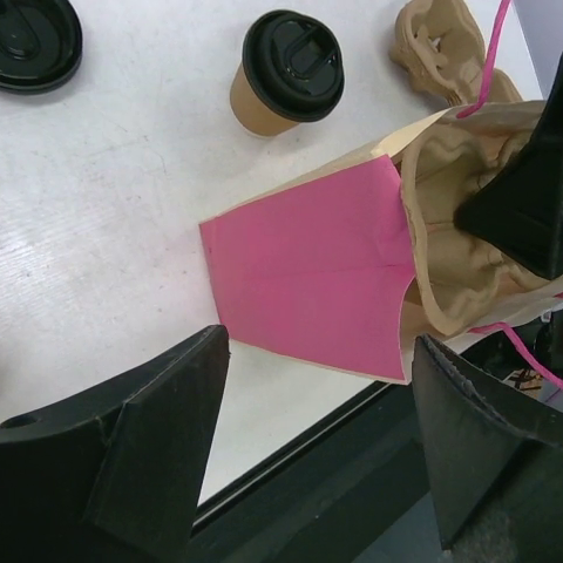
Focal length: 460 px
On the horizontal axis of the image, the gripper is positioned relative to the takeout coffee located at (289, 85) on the right.
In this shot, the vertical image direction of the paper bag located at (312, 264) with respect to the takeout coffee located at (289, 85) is down.
